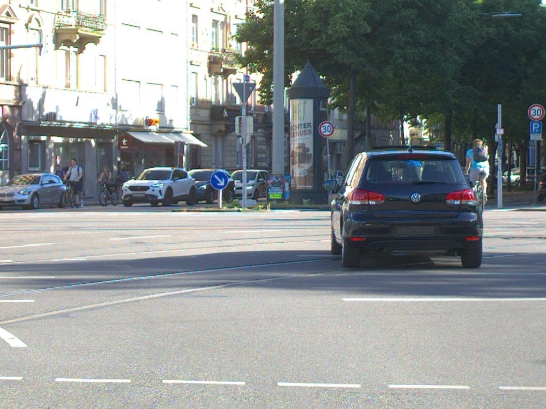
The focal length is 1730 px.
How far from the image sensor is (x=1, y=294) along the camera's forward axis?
56.9ft

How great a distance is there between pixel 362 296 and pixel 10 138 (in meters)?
58.3

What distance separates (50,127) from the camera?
77909 mm

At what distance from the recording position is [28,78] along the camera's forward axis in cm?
7562

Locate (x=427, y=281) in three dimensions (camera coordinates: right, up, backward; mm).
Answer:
(1730, -857, -19310)

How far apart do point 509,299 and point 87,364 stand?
6606 millimetres

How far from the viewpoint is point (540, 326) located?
1470 cm

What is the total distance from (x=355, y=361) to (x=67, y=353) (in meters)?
2.07

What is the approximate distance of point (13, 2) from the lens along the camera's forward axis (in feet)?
244

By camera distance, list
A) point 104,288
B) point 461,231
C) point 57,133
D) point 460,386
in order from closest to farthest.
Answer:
point 460,386 < point 104,288 < point 461,231 < point 57,133

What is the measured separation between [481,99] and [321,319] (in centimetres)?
6481

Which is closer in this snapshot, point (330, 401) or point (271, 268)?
point (330, 401)

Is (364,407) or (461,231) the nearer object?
(364,407)

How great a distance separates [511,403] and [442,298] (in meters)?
7.09

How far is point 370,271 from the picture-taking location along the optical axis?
2067 centimetres

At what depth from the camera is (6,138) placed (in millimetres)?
73639

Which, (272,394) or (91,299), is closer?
(272,394)

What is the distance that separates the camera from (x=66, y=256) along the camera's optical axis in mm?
23728

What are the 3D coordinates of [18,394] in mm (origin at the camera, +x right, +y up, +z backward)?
(-1500, -1113, -10211)

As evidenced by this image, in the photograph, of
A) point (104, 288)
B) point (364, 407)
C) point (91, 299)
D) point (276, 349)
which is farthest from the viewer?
point (104, 288)

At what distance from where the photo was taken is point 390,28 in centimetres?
7028

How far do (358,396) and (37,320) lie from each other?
4.95 m

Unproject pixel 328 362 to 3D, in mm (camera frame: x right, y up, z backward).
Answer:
(390, -1105, -12113)
